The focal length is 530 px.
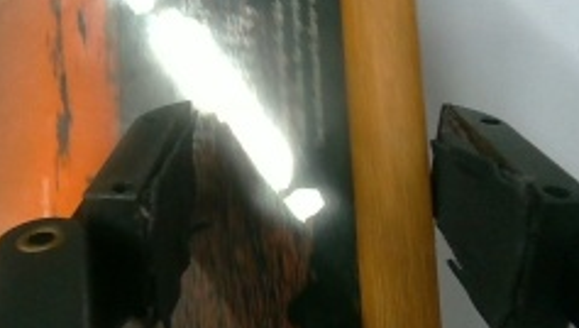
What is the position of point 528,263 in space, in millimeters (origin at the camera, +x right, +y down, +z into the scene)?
(31, 13, 71)

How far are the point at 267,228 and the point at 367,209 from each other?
0.018 m

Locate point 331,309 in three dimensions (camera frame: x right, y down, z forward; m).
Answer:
(0.007, 0.024, 0.092)

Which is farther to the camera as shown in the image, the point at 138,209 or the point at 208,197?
the point at 208,197

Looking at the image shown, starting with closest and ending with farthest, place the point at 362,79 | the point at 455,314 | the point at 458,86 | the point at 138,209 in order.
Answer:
the point at 138,209
the point at 362,79
the point at 455,314
the point at 458,86

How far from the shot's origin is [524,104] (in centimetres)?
15.5

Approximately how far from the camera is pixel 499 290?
77mm

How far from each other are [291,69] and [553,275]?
0.051 m

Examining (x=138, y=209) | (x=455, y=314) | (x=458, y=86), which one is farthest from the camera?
(x=458, y=86)

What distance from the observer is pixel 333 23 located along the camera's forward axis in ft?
0.304

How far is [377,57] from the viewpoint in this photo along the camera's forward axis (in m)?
0.089

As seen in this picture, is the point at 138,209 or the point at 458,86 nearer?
the point at 138,209

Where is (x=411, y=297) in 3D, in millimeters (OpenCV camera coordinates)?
(19, 21, 88)

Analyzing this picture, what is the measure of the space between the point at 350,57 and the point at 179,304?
0.173 feet

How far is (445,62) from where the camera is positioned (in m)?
0.164

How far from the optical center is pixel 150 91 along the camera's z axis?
3.83 inches

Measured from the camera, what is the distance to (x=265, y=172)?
0.308 ft

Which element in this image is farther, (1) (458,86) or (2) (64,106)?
(1) (458,86)

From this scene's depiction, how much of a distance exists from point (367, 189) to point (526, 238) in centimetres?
2.6

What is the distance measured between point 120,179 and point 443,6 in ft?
0.447

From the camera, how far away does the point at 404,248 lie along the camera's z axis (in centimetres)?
8.8

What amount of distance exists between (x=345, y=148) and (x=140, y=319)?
4.3 centimetres

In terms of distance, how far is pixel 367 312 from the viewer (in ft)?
0.296
